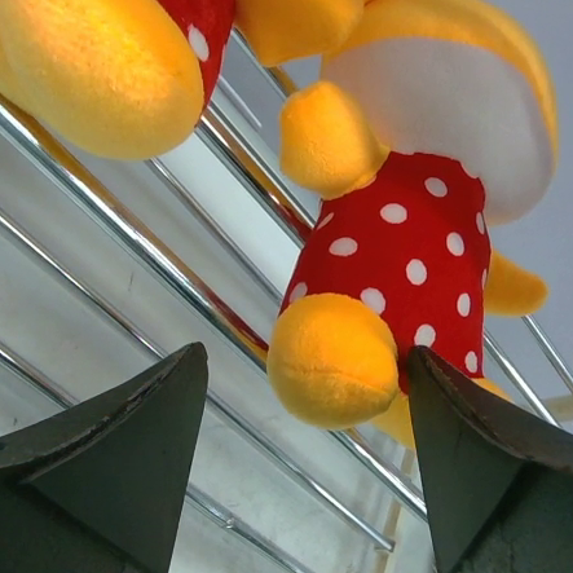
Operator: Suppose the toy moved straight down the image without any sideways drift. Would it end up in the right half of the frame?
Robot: yes
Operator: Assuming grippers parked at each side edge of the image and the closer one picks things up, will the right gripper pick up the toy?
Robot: yes
